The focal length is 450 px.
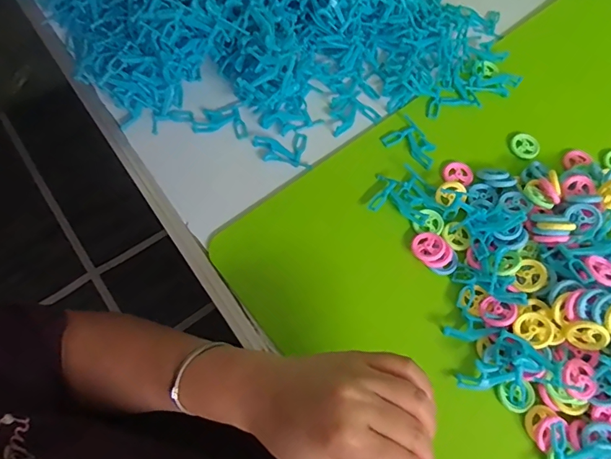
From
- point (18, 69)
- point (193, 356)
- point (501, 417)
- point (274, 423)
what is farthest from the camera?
point (18, 69)

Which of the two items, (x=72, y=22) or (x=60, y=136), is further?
(x=60, y=136)

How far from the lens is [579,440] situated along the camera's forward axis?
35.1 centimetres

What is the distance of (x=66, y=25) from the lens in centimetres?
48.5

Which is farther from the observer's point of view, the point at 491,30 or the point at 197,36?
the point at 491,30

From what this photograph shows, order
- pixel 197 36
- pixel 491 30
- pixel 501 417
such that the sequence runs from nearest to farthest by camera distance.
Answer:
pixel 501 417 < pixel 197 36 < pixel 491 30

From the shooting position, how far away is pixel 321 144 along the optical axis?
0.466 m

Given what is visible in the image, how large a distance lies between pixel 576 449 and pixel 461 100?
34.1 cm

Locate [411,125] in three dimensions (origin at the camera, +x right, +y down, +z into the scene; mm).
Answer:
(111, -109, 470)

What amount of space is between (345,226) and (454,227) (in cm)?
10.4

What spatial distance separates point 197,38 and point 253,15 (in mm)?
65

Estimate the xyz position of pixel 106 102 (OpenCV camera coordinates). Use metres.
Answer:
(-0.201, -0.129, 0.453)

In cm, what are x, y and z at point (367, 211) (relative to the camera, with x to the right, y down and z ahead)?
(6.0, -1.8, 42.9)

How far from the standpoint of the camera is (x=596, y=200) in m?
0.401

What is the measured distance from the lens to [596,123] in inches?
18.98

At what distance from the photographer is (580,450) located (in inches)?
13.53

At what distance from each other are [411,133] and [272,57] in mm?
160

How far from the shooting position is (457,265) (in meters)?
0.414

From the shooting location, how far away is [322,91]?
486 mm

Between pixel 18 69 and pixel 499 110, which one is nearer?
pixel 499 110

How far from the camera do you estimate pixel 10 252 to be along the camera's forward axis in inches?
33.96

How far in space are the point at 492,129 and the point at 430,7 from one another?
0.171m

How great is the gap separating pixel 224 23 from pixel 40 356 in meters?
0.334
